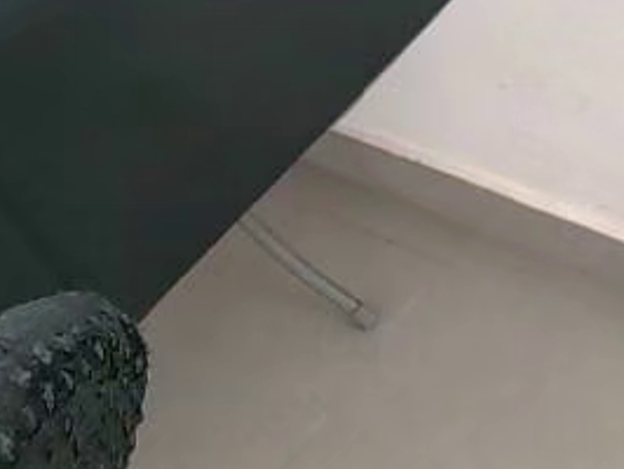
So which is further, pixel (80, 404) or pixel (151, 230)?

Pixel (151, 230)

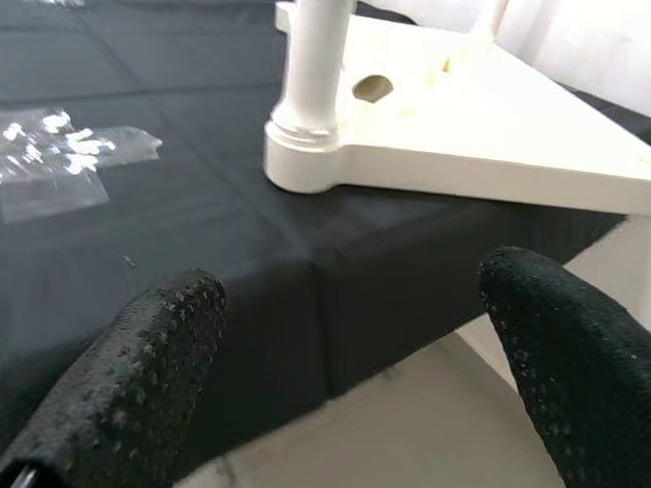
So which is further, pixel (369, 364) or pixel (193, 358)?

Pixel (369, 364)

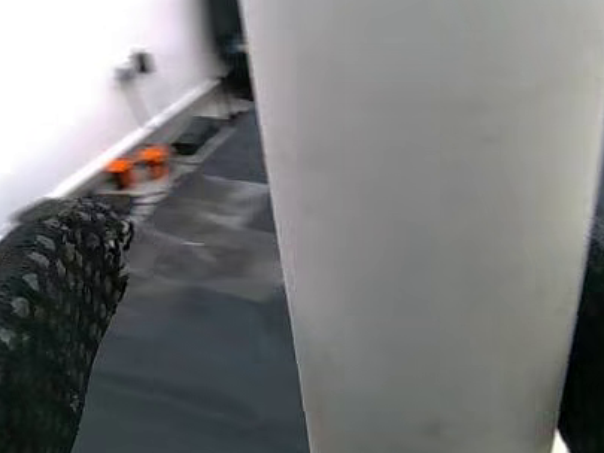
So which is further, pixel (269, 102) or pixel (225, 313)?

Pixel (225, 313)

